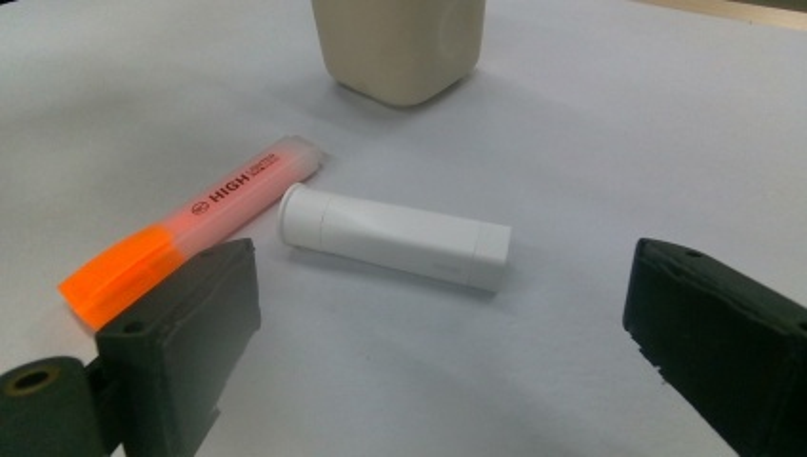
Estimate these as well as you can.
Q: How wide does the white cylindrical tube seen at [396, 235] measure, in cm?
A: 2.4 cm
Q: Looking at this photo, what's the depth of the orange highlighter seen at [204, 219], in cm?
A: 17.2 cm
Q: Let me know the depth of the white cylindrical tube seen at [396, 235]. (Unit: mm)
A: 152 mm
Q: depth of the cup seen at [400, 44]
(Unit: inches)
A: 8.3 in
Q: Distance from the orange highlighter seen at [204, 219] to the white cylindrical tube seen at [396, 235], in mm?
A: 83 mm
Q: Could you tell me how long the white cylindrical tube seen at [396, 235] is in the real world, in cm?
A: 8.7 cm
